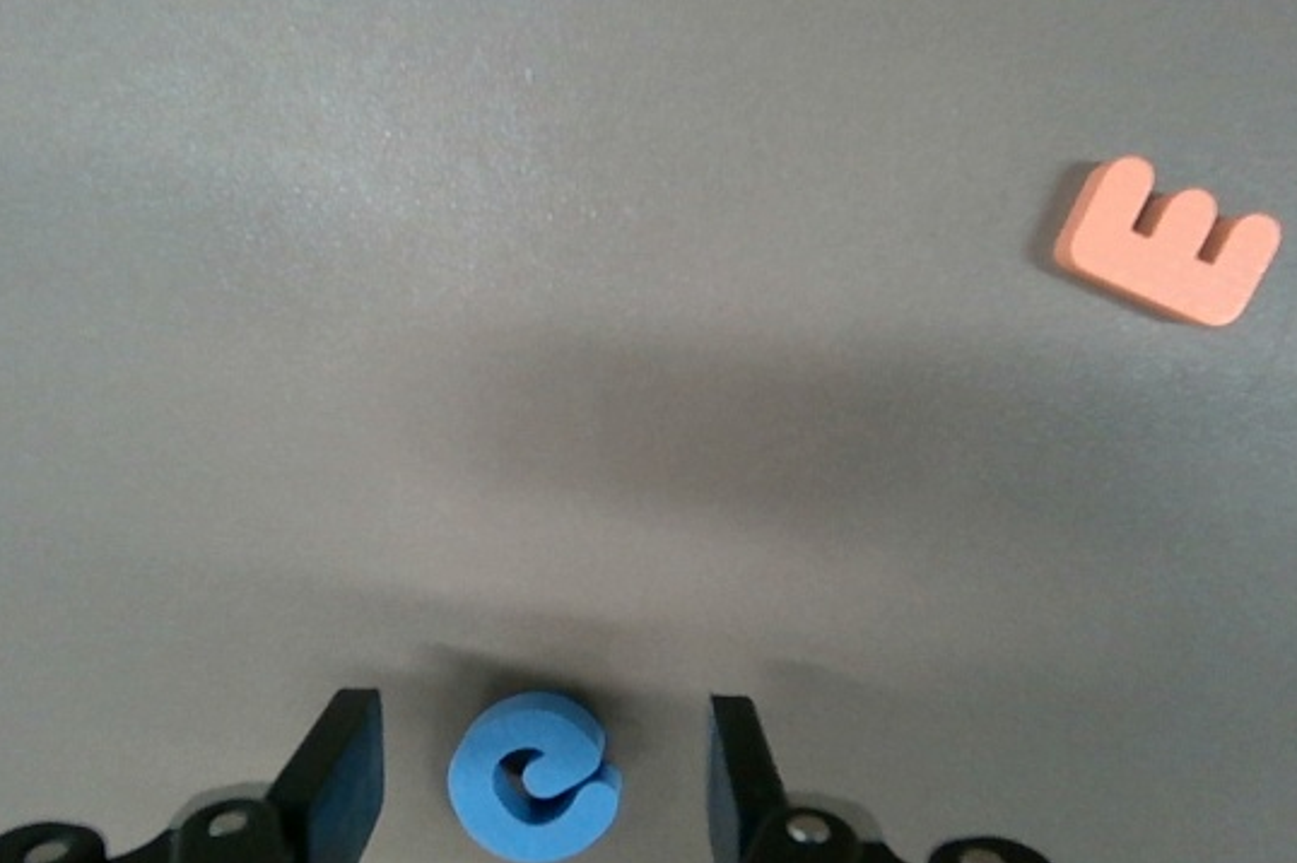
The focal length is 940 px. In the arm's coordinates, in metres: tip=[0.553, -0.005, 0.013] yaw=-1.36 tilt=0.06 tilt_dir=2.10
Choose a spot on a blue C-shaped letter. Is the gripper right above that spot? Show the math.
Blue C-shaped letter: at (531, 782)
Spot straight below the gripper: (549, 734)
Offset right in the picture ≈ -0.004 m
Offset up in the picture ≈ -0.009 m
Picture right, in the arm's axes = (cos(yaw), sin(yaw)) = (cos(-1.36), sin(-1.36)) = (0.209, -0.978)
Picture up, in the arm's axes = (-sin(yaw), cos(yaw)) = (0.978, 0.209)
Move = offset right × picture right + offset up × picture up = -0.004 × (0.209, -0.978) + (-0.009) × (0.978, 0.209) = (-0.010, 0.002) m
New position = tip + move = (0.553, -0.005) + (-0.010, 0.002) = (0.543, -0.003) m
Length of the move = √((-0.010)² + 0.002²) = 0.010 m
Lined up (within 0.02 m)? 0.010 < 0.02, so yes
